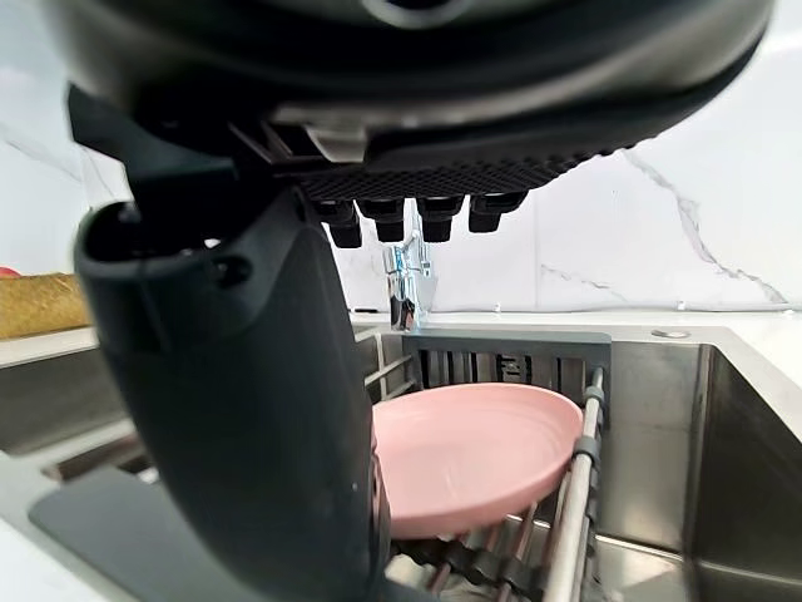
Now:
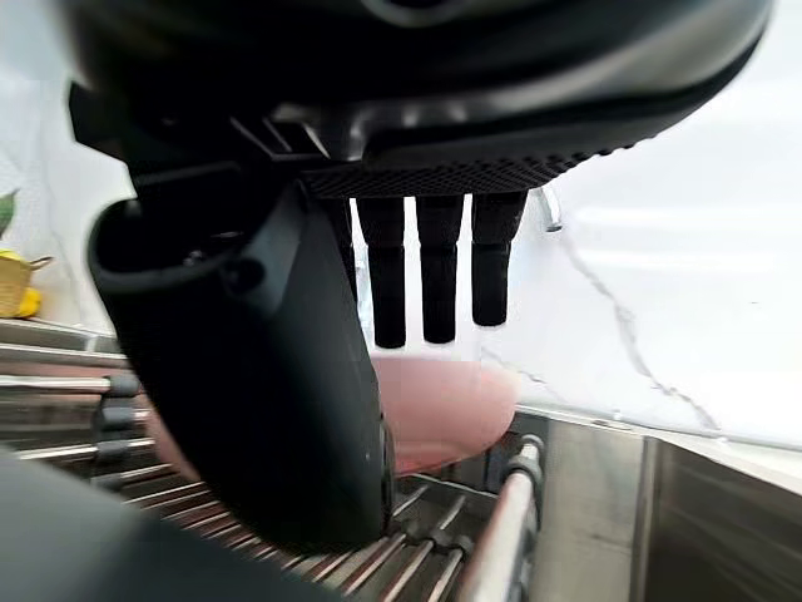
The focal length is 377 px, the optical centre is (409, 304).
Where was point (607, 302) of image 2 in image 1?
[668, 195]
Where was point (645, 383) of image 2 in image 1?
[711, 269]
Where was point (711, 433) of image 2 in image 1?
[778, 307]
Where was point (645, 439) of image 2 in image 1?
[700, 347]
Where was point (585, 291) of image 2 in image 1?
[643, 189]
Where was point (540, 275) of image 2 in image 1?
[593, 180]
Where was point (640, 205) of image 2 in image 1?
hidden
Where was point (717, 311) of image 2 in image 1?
[786, 185]
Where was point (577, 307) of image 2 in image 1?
[635, 208]
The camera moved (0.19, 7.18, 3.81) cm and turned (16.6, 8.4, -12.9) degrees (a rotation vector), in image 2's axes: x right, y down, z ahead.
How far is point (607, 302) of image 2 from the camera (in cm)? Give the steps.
Same point in image 1: (668, 195)
Lens distortion: small
With the camera's turn undone = (668, 195) rotated by (-16.6, -8.4, 12.9) degrees = (594, 359)
Shift in y = 359 - 302 = 57 px
Pixels from centre = 359 - 304 = 55 px
Depth = (focal length · move down - pixels from centre · move ahead) / shift = (377 · 7.18 - 55 · 3.81) / 57 = (2706.86 - 209.55) / 57 = 2497.31 / 57 = 43.8 cm
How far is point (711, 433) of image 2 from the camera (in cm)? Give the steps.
Same point in image 1: (778, 307)
Lens distortion: small
With the camera's turn undone = (778, 307) rotated by (-16.6, -8.4, 12.9) degrees = (683, 486)
Shift in y = 486 - 433 = 53 px
Pixels from centre = 486 - 304 = 182 px
Depth = (focal length · move down - pixels from centre · move ahead) / shift = (377 · 7.18 - 182 · 3.81) / 53 = (2706.86 - 693.42) / 53 = 2013.44 / 53 = 38.0 cm
